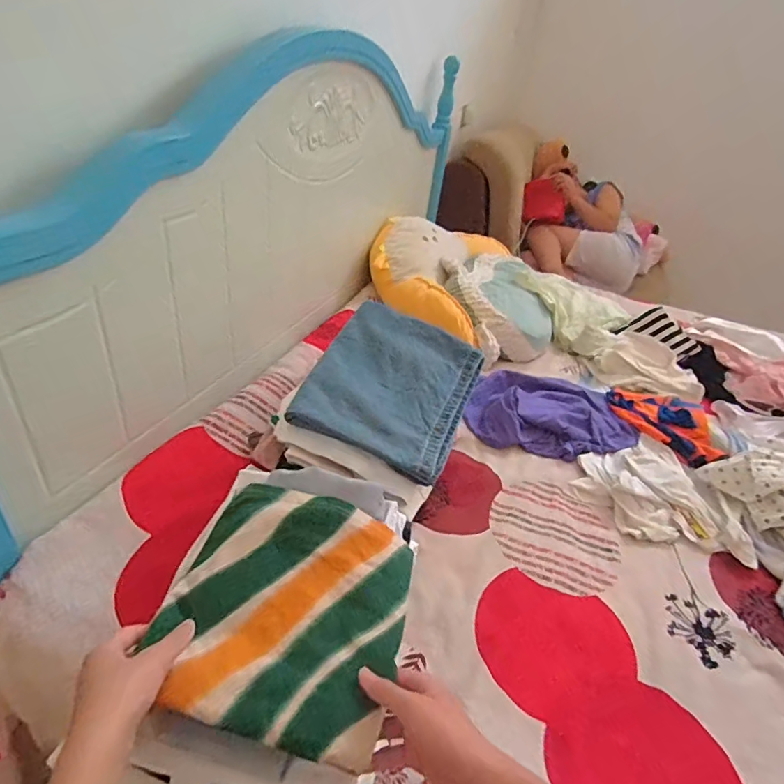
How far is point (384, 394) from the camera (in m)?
0.790
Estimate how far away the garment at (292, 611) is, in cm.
51.3
